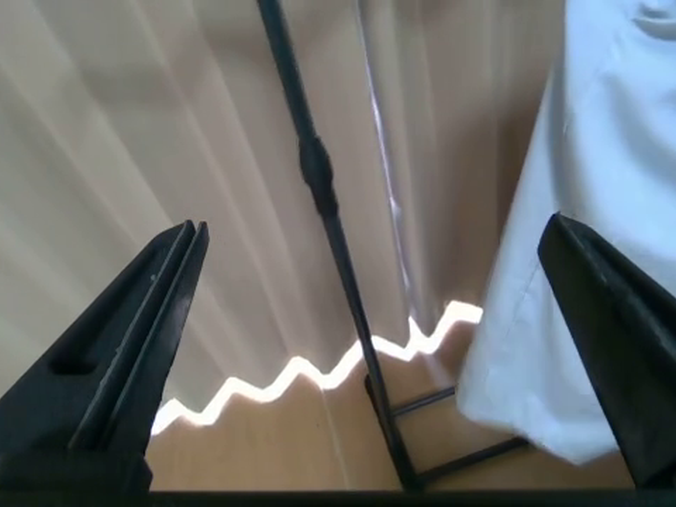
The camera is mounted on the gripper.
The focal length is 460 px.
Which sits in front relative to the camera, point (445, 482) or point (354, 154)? point (354, 154)
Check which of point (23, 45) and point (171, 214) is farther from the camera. point (171, 214)
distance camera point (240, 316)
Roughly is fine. 87 centimetres
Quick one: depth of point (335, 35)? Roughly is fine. 57 centimetres
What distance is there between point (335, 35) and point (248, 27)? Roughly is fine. 11 centimetres
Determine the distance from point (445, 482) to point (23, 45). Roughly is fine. 101 centimetres
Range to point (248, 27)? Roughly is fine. 54 centimetres
